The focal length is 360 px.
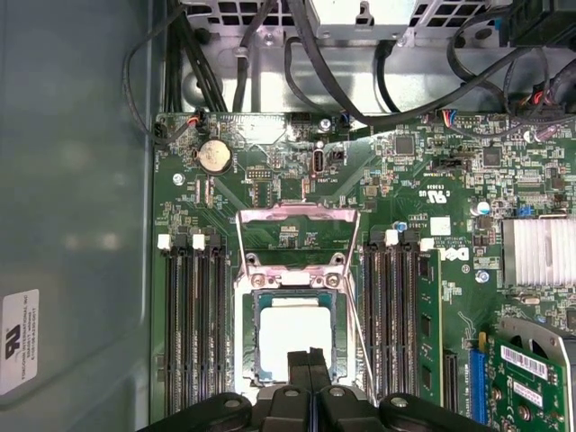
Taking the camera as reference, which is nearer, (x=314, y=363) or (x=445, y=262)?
(x=314, y=363)

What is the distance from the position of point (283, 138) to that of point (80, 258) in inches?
5.40

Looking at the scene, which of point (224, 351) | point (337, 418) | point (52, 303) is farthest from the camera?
point (224, 351)

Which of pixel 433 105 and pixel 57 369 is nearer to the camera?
pixel 57 369

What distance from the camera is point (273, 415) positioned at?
0.308 ft

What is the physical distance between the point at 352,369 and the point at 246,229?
0.110 metres

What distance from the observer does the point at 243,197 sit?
22.9cm

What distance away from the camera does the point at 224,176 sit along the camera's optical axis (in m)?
0.230

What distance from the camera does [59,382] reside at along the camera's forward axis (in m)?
0.136

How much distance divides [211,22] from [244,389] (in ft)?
0.784

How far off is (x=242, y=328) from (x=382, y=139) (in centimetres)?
15.1

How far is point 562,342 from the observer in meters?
0.161

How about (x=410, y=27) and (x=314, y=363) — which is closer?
(x=314, y=363)

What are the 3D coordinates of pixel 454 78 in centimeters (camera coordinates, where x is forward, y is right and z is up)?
(24.9, 11.9, 9.9)

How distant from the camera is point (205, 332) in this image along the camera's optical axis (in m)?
0.221

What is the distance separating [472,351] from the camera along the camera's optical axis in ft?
0.727

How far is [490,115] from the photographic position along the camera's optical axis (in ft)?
0.771

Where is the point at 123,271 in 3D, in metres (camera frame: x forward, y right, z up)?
(0.193, -0.088, -0.028)

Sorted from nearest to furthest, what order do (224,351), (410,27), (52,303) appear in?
(52,303) → (224,351) → (410,27)

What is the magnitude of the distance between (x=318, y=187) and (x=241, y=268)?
0.232ft

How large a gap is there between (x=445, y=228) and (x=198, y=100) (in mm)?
187

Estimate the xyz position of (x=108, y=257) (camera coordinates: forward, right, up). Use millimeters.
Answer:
(175, -88, -19)

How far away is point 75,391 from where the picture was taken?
0.146m
